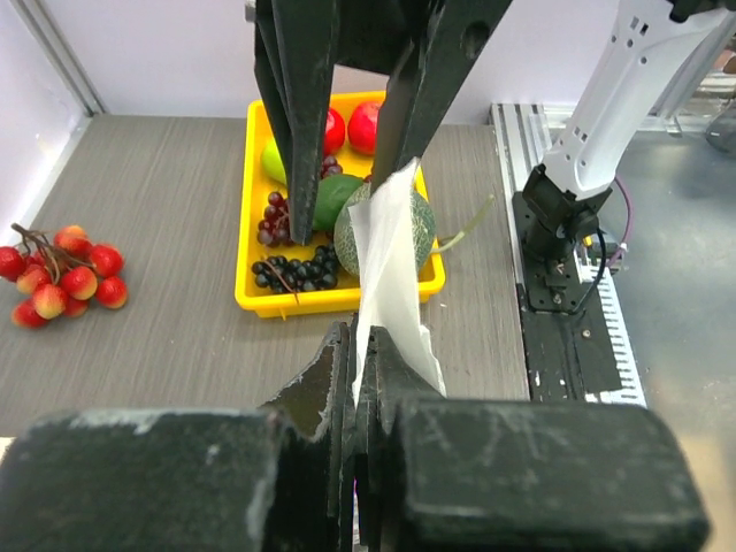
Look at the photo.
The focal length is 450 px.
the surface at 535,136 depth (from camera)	75 centimeters
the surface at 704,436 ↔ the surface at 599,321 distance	16 centimeters
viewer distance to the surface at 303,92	14 centimeters
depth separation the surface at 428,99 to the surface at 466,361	40 centimeters
